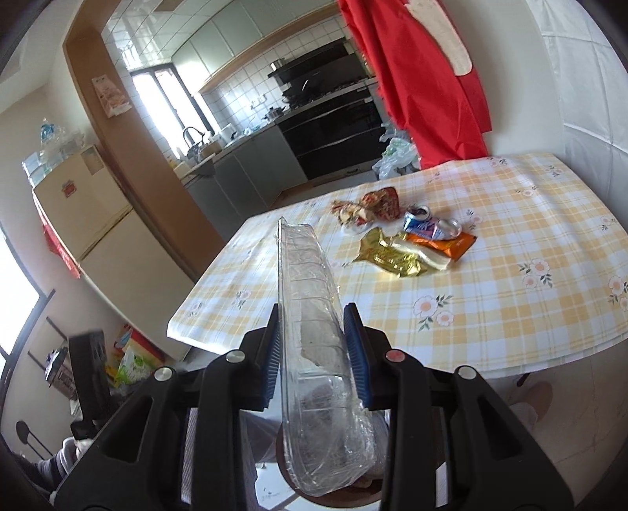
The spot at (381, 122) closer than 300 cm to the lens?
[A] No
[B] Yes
B
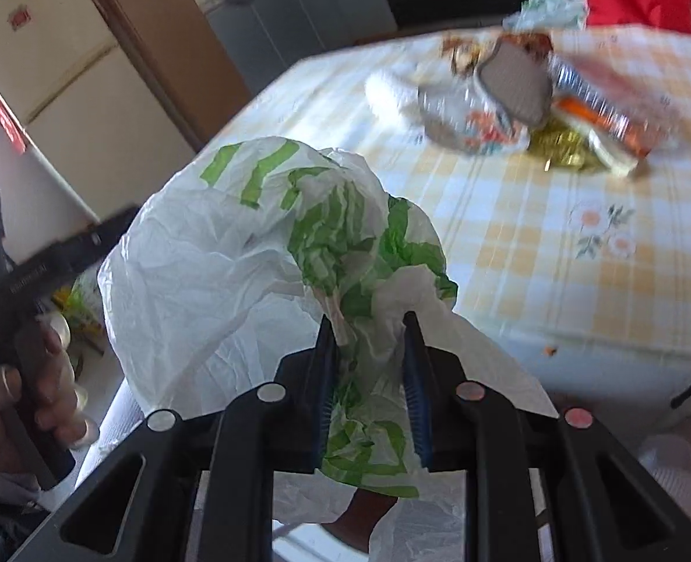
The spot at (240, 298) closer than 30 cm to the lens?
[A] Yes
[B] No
A
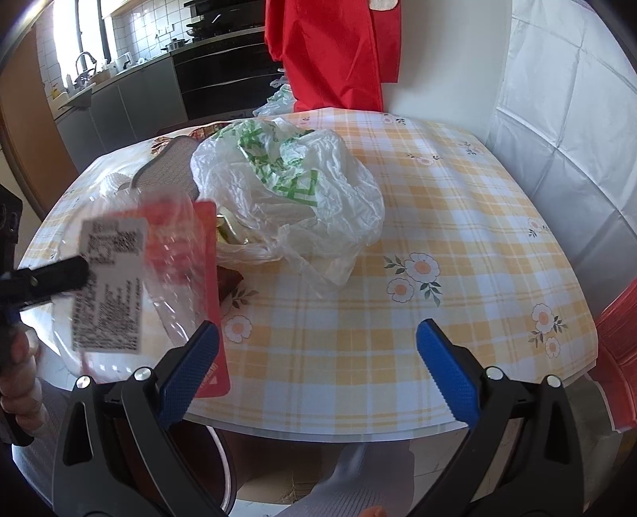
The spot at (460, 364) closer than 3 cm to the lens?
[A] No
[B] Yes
A
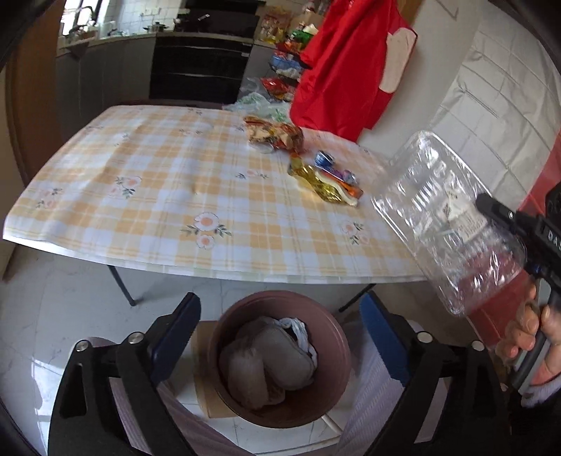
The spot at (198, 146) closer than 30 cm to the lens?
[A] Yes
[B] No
B
